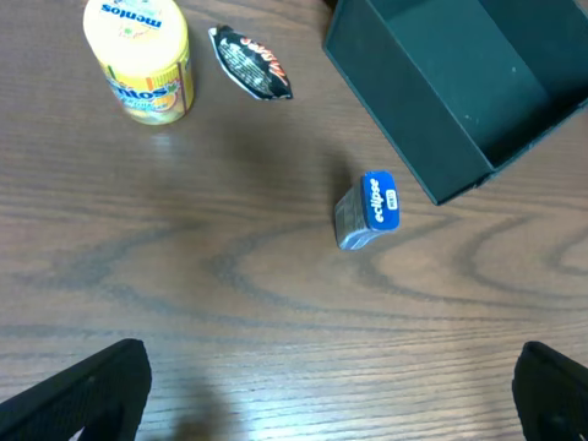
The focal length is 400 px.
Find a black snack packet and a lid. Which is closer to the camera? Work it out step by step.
Black snack packet: pixel (248, 60), depth ≈ 32.3 cm
Lid: pixel (134, 28), depth ≈ 22.6 cm
Compare the depths: 22.6 < 32.3
Answer: lid
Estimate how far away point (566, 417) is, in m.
0.074
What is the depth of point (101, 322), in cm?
26.7
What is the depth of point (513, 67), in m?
0.416
